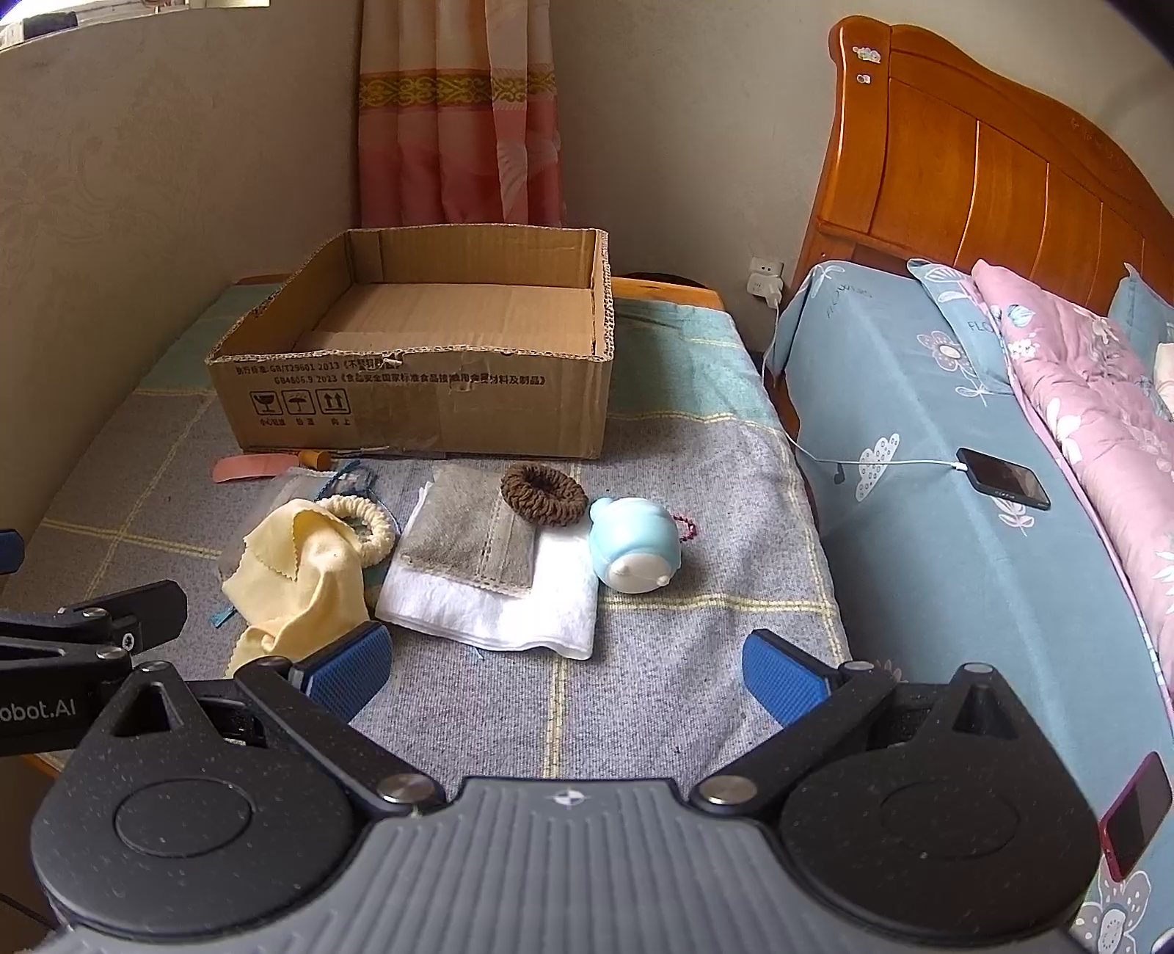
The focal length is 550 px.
Q1. Would turning the camera left swing it toward or away from the cream scrunchie at 344,505?
A1. Toward.

Q2. If you kept only the pixel columns with index below width / 2, would the yellow cloth at 295,584 still be visible?
A2. Yes.

Q3. Pulling the charging phone at 1000,478 to centre it in the picture: is the trailing edge its right or left side?
A3. Right.

Q4. Moving the charging phone at 1000,478 the least distance sideways to touch a side border, which border, right or left, would it touch?
A4. Right.

Q5. To touch the light blue soft toy at 633,541, would the camera have to travel farther than the charging phone at 1000,478 is from it?
A5. No.

Q6. Camera's view: is rightward or leftward the way to push the cream scrunchie at 344,505 so it ends up touching the light blue soft toy at 633,541?
A6. Rightward.

